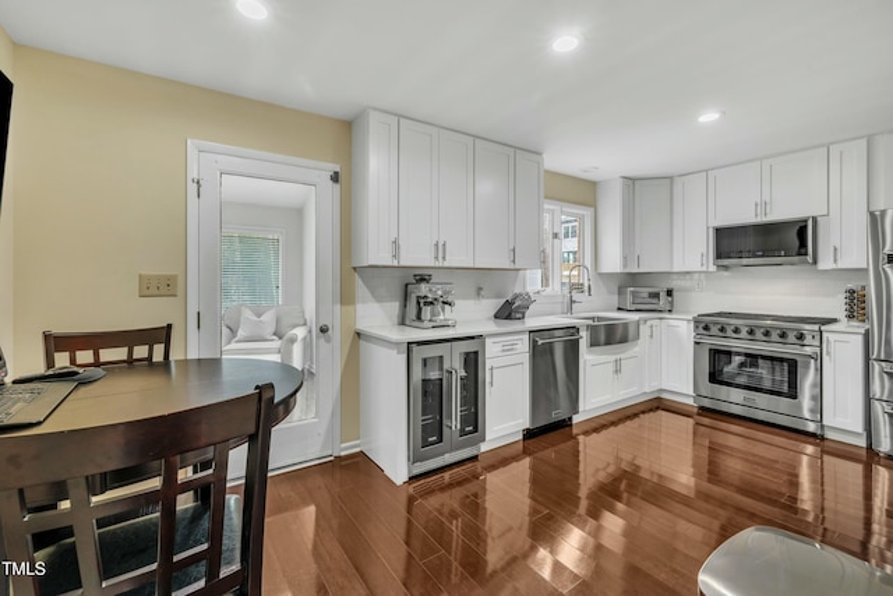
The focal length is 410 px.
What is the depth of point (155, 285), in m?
2.426
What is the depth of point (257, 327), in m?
2.744
